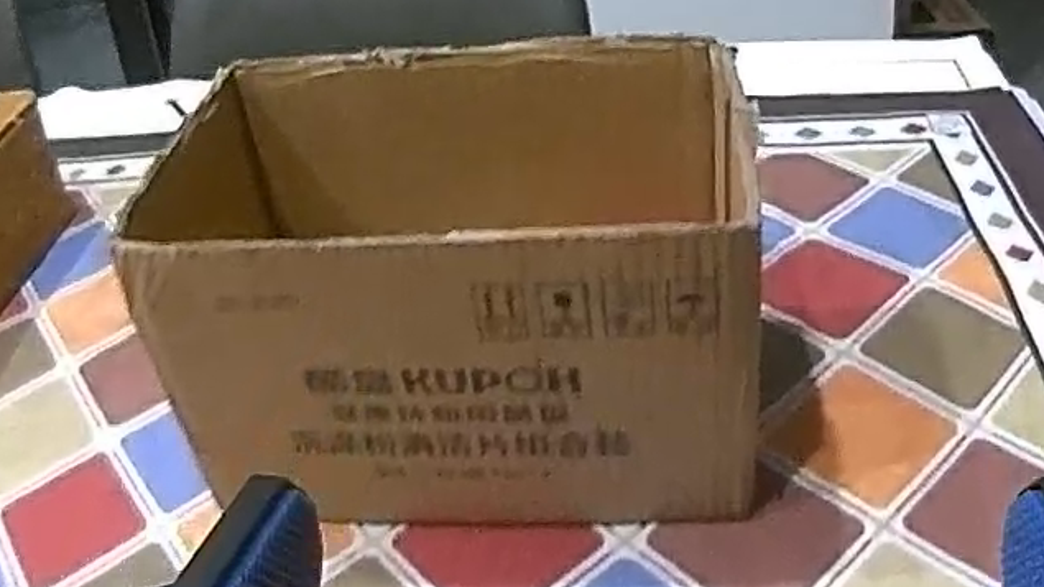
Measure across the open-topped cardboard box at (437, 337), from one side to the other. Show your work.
Actual size ~ 20.8 cm
Edge pixels: (433, 49), (441, 524)
Size in pixels = sqrt((441 - 433)**2 + (524 - 49)**2) = 475 px
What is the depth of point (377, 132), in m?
0.464
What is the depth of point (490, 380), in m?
0.356
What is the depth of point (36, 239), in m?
0.588
